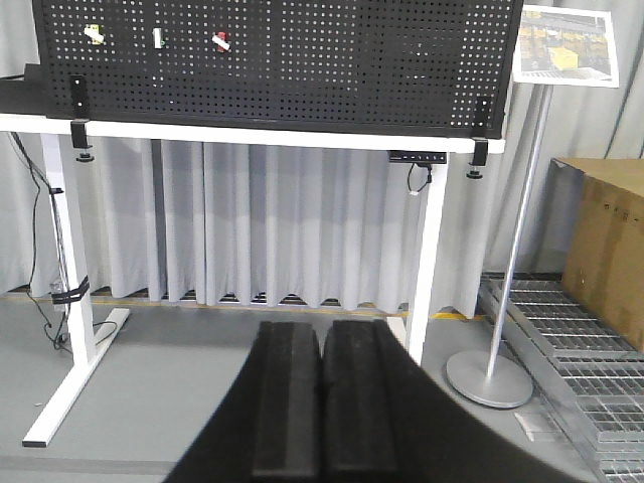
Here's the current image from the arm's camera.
[INFO] the cardboard box at [609, 252] z distance from camera: 1.66 metres
[INFO] lens-to-sign stand at [490, 377] distance: 1.63 metres
[INFO] the spot at [351, 24] camera distance: 1.03 metres
[INFO] closest to lens, the spot at [254, 28] or the spot at [115, 263]: the spot at [254, 28]
[INFO] depth at the spot at [609, 259]: 1.66 metres
[INFO] camera range to the spot at [66, 27]: 1.02 metres
[INFO] the spot at [366, 232] observed depth: 1.95 metres
